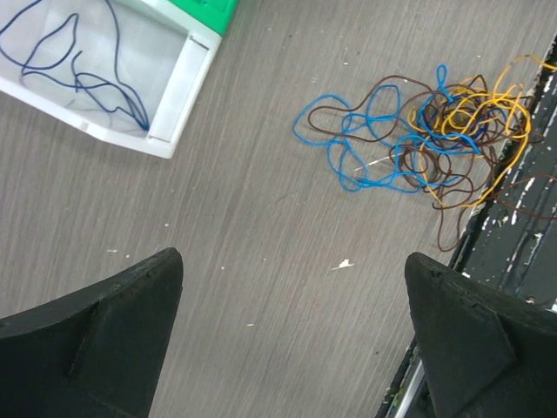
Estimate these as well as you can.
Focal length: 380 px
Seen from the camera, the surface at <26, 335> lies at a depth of 3 in.
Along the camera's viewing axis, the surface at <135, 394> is 4 in out.
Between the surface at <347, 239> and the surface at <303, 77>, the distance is 6 in.
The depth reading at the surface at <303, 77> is 14 in.
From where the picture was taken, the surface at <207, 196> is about 15 in away.
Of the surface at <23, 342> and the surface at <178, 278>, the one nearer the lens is the surface at <23, 342>.
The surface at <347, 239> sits 15 in from the camera.
